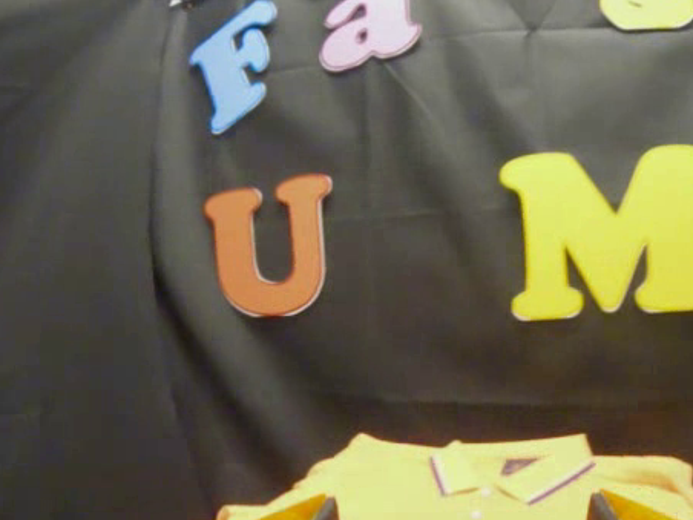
Find the distance between pixel (161, 362) and the camera. Give it in m.
Answer: about 1.173 metres
Now determine: pixel (433, 217) or pixel (422, 517), which is farther from the camera?
Answer: pixel (433, 217)
Could you estimate how far pixel (587, 109) is from the camera? Give it in m.
Answer: about 0.784 metres
What is the true 3D distance from pixel (433, 217) to pixel (545, 2)? Give it in m.
Answer: about 0.569 metres
In this image, is pixel (224, 266) over 0.7 metres away from the camera? (Y/N)
Answer: Y
How distant is pixel (183, 243) from pixel (161, 362)? Give it in m.
Answer: about 0.342 metres
For pixel (545, 2) and pixel (183, 243), which is farther from the camera?
Answer: pixel (183, 243)
